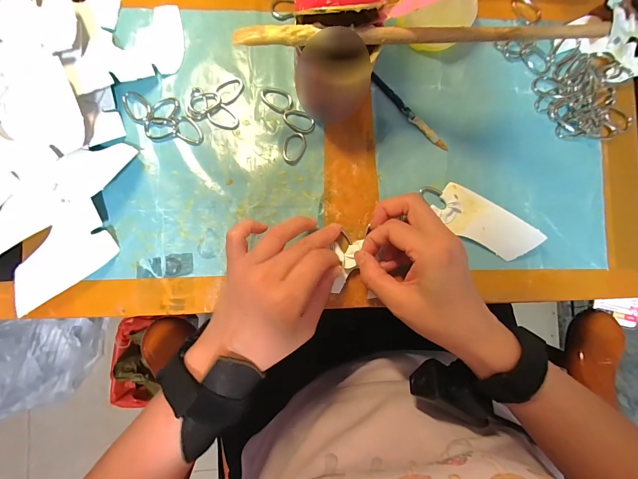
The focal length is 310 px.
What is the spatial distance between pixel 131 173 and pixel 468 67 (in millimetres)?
328

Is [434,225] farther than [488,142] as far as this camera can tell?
No

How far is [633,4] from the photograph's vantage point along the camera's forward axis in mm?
314

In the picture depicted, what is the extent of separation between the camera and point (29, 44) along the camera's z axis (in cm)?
22.6

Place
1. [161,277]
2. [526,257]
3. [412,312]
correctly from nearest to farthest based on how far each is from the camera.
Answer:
[412,312]
[161,277]
[526,257]

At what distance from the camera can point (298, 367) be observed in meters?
0.436

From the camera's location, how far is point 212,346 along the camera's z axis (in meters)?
0.239

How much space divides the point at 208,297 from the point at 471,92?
314 mm

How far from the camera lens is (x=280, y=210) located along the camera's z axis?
0.283m

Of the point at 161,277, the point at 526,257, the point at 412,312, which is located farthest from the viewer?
the point at 526,257

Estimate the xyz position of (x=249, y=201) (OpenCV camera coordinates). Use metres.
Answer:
(-0.062, -0.034, 0.280)

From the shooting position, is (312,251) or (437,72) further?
(437,72)

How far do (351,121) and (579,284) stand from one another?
26.5 cm

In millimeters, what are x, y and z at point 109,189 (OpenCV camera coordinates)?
(-184, -44, 272)

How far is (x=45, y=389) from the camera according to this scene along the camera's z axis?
0.871 m

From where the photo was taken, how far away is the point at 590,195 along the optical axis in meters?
0.309

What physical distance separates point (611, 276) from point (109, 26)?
1.704 ft

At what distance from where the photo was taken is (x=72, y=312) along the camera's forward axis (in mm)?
265

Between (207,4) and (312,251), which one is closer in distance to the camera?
(312,251)

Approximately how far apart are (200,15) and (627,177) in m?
0.440

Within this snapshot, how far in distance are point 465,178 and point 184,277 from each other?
277mm

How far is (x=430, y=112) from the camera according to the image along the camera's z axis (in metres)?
0.295

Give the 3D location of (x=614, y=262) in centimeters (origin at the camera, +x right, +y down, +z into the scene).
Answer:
(29.0, 2.3, 30.5)
